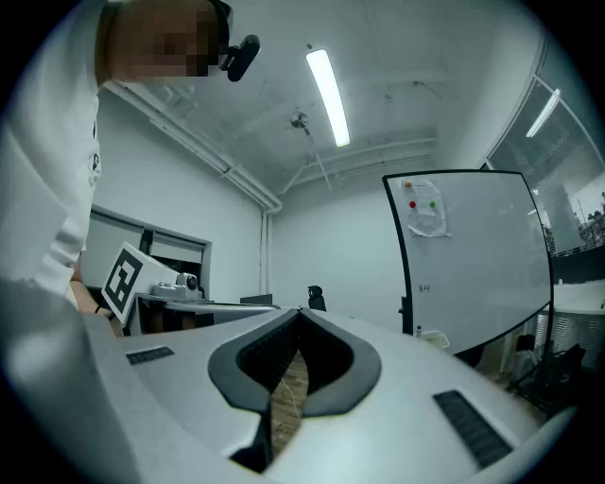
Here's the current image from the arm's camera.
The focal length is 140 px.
**Question:** How far back from the lens is the spot at pixel 359,185 (centimeters)? Round it. Write numbers in words.
**Answer:** two hundred sixty-four centimetres

**Question:** How far back from the lens is the spot at pixel 376,288 (centimeters)? Round it. Write numbers in words.
**Answer:** two hundred eleven centimetres

**Question:** How far back from the lens is the spot at pixel 314,259 (centimeters)? Round it. Write numbers in words.
**Answer:** two hundred sixty centimetres

**Question:** How far back from the lens is the spot at pixel 344,231 (centimeters)? Round it. Write numbers in words.
**Answer:** two hundred fifty-three centimetres

**Question:** How far back from the lens is the spot at pixel 231,239 (centimeters)? Round it. Write numbers in words.
**Answer:** two hundred sixteen centimetres

**Question:** How far back from the lens is the spot at pixel 223,250 (centimeters)? Round it. Write numbers in words.
**Answer:** two hundred centimetres

